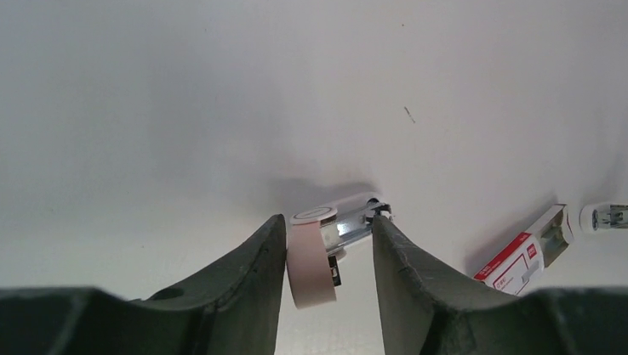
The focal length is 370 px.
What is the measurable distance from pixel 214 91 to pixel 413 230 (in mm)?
151

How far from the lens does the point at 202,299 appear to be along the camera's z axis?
70mm

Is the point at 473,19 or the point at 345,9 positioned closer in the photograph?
the point at 345,9

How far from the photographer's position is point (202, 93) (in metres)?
0.185

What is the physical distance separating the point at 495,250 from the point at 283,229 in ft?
0.685

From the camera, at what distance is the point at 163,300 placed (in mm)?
70

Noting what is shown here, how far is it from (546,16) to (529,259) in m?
0.213

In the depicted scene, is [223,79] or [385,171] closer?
[223,79]

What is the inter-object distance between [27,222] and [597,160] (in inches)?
17.40

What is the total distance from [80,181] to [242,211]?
0.072 meters

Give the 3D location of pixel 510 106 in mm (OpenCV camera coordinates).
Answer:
(158, -57, 287)

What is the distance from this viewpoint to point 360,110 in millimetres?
225

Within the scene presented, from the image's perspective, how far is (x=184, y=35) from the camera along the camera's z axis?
18.1 centimetres

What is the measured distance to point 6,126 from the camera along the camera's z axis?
15.2 cm

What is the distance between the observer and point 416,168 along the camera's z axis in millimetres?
243

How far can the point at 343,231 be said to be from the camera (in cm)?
19.9

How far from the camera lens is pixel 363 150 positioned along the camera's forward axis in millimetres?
225

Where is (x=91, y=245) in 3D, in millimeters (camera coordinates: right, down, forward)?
(-97, 29, 164)

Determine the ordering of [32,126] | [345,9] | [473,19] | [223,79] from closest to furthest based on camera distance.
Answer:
[32,126] < [223,79] < [345,9] < [473,19]

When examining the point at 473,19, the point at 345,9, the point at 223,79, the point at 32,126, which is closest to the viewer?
the point at 32,126

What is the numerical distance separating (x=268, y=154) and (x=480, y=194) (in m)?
0.168

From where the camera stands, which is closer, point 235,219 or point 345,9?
point 235,219

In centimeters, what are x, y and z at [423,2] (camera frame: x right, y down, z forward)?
(7.5, -12.0, 24.9)
